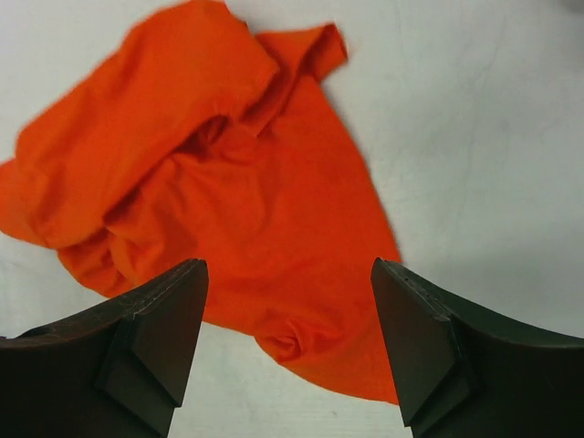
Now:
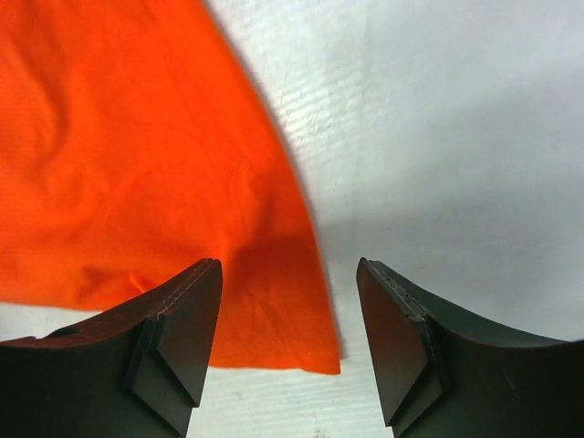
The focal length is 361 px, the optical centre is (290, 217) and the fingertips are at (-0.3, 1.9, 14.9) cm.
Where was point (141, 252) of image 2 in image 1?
[302, 306]
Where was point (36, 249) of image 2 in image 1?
[231, 291]
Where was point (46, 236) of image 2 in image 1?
[239, 284]
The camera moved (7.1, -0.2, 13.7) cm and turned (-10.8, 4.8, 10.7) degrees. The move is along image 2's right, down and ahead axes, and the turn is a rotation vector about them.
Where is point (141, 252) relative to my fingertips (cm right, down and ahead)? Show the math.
Match in image 1: (302, 306)
Lens distortion: small
Corrected for the turn = (302, 306) rotated by (10.8, -4.8, -10.7) degrees = (282, 236)
Parallax in x = 282 - 141 = 141 px
Pixels from centre = 282 - 290 = -8 px
Depth = (focal length × move right - pixels from centre × move ahead) / parallax = (361 × 7.1 - (-8) × 13.7) / 141 = (2563.1 - (-109.6)) / 141 = 2672.7 / 141 = 19.0 cm
Right of the camera = (x - centre x) × depth / focal length = (141 - 290) × 19.0 / 361 = -7.8 cm
Down from the camera = (y - centre y) × depth / focal length = (252 - 217) × 19.0 / 361 = 1.8 cm
Offset = (right, down, depth) - fingertips = (-7.8, 1.8, 19.0) - (-0.3, 1.9, 14.9) = (-7.5, -0.1, 4.1) cm
Would the fingertips close on that exact spot? no
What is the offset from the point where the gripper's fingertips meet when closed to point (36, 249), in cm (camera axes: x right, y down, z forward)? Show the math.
Match in image 1: (231, 291)
Lens distortion: small
Corrected for the turn = (231, 291) rotated by (10.8, -4.8, -10.7) degrees = (210, 235)
Parallax in x = 210 - 36 = 174 px
Pixels from centre = 210 - 290 = -80 px
Depth = (focal length × move right - pixels from centre × move ahead) / parallax = (361 × 7.1 - (-80) × 13.7) / 174 = (2563.1 - (-1096)) / 174 = 3659.1 / 174 = 21.0 cm
Right of the camera ≈ -15.0 cm
Down from the camera ≈ 1.9 cm
Offset = (right, down, depth) - fingertips = (-15.0, 1.9, 21.0) - (-0.3, 1.9, 14.9) = (-14.7, 0.0, 6.1) cm
Would the fingertips close on that exact spot? no
